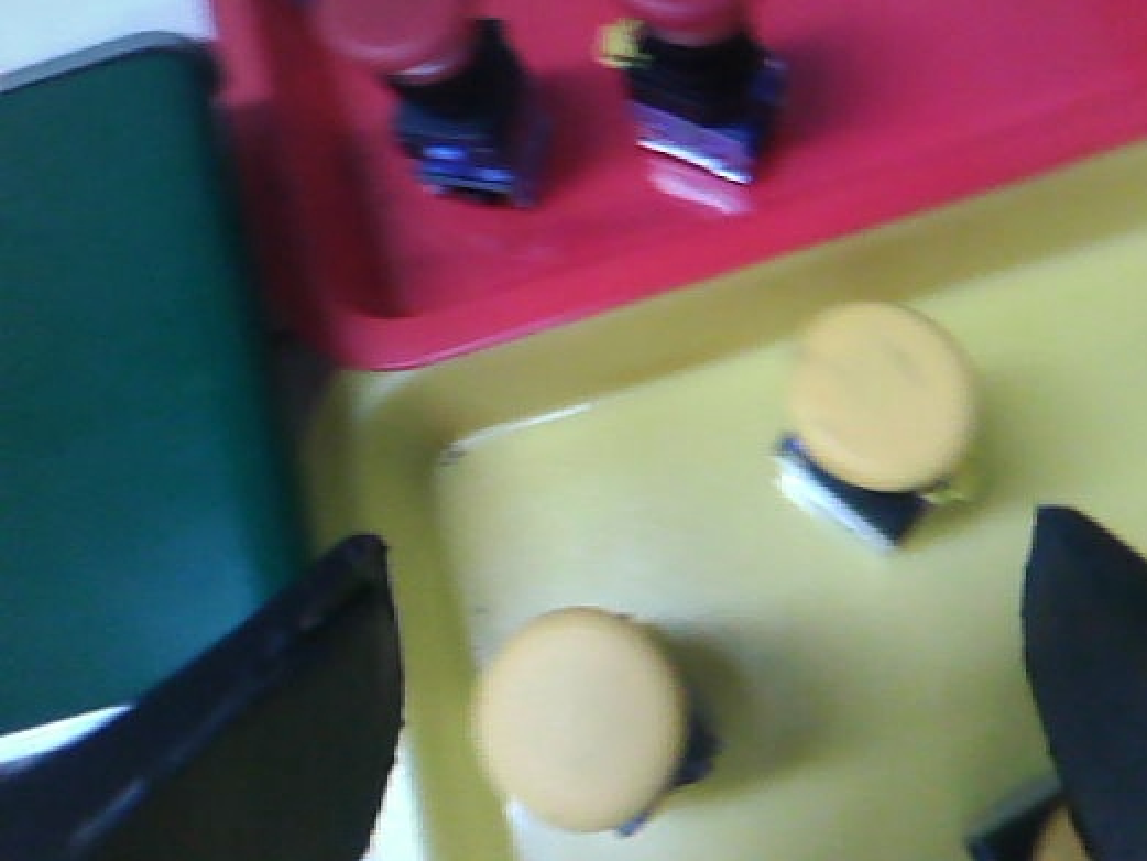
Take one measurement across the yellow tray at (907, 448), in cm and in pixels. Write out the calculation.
Physical span ≈ 13.6 cm
Edge pixels: (846, 242), (1009, 788)
Span in pixels = √((1009 − 846)² + (788 − 242)²) = 570 px
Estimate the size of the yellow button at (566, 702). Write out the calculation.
Physical span ≈ 3.8 cm
Edge pixels: (507, 644), (660, 796)
Span in pixels = √((660 − 507)² + (796 − 644)²) = 216 px
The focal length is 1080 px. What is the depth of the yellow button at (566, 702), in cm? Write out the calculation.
Depth = focal length × physical span ÷ span in pixels = 1080 × 3.8 ÷ 216 = 19.0 cm
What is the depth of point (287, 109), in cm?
30.2
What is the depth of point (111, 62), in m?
0.26
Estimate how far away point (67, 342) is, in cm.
23.8
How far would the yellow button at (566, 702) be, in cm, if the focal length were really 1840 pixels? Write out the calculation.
Depth = focal length × physical span ÷ span in pixels = 1840 × 3.8 ÷ 216 = 32.4 cm
